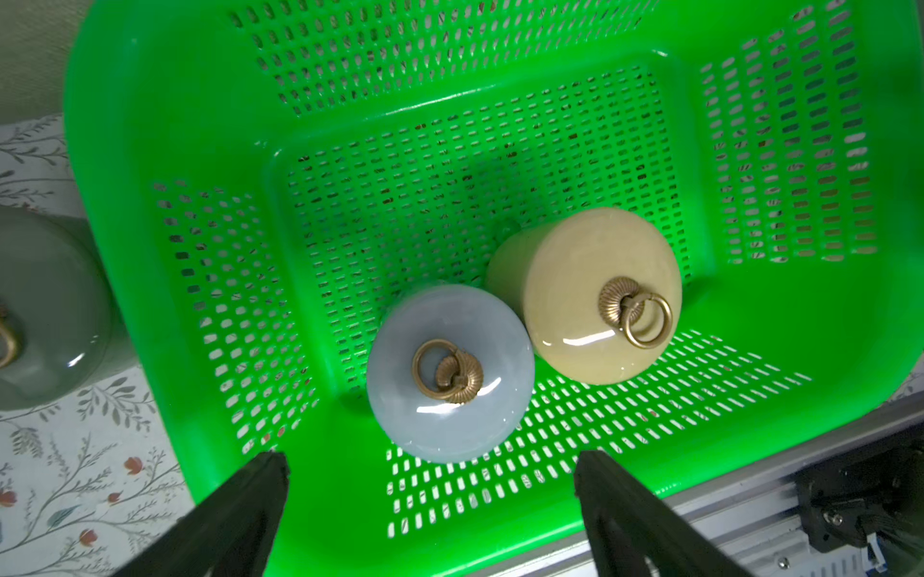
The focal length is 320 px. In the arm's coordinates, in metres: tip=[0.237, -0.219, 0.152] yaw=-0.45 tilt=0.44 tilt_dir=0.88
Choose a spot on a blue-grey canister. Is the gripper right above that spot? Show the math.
Blue-grey canister: at (425, 424)
Going straight down, the gripper lands at: (432, 405)
Offset right in the picture ~ -0.003 m
Offset up in the picture ~ -0.008 m
Picture right, in the arm's axes = (cos(yaw), sin(yaw)) = (cos(-0.45), sin(-0.45)) = (0.900, -0.435)
Picture up, in the arm's axes = (-sin(yaw), cos(yaw)) = (0.435, 0.900)
Move = offset right * picture right + offset up * picture up = -0.003 * (0.900, -0.435) + (-0.008) * (0.435, 0.900) = (-0.006, -0.006) m
Goal = tip + move = (0.237, -0.219) + (-0.006, -0.006) = (0.231, -0.225) m
Length of the move = sqrt((-0.006)**2 + (-0.006)**2) = 0.008 m
Lined up (within 0.02 m)? 0.008 < 0.02, so yes
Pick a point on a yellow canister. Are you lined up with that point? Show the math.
Yellow canister: at (566, 310)
Going straight down, the gripper lands at: (432, 405)
Offset right in the picture ~ 0.063 m
Offset up in the picture ~ 0.037 m
Picture right, in the arm's axes = (cos(yaw), sin(yaw)) = (cos(-0.45), sin(-0.45)) = (0.900, -0.435)
Picture up, in the arm's axes = (-sin(yaw), cos(yaw)) = (0.435, 0.900)
Move = offset right * picture right + offset up * picture up = 0.063 * (0.900, -0.435) + 0.037 * (0.435, 0.900) = (0.073, 0.006) m
Goal = tip + move = (0.237, -0.219) + (0.073, 0.006) = (0.310, -0.213) m
Length of the move = sqrt(0.073**2 + 0.006**2) = 0.073 m
Lined up (within 0.02 m)? 0.073 >= 0.02, so no
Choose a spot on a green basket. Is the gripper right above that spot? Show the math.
Green basket: at (199, 150)
Going straight down, the gripper lands at: (432, 405)
Offset right in the picture ~ -0.109 m
Offset up in the picture ~ 0.111 m
Picture right, in the arm's axes = (cos(yaw), sin(yaw)) = (cos(-0.45), sin(-0.45)) = (0.900, -0.435)
Picture up, in the arm's axes = (-sin(yaw), cos(yaw)) = (0.435, 0.900)
Move = offset right * picture right + offset up * picture up = -0.109 * (0.900, -0.435) + 0.111 * (0.435, 0.900) = (-0.050, 0.147) m
Goal = tip + move = (0.237, -0.219) + (-0.050, 0.147) = (0.187, -0.072) m
Length of the move = sqrt((-0.050)**2 + 0.147**2) = 0.155 m
Lined up (within 0.02 m)? 0.155 >= 0.02, so no
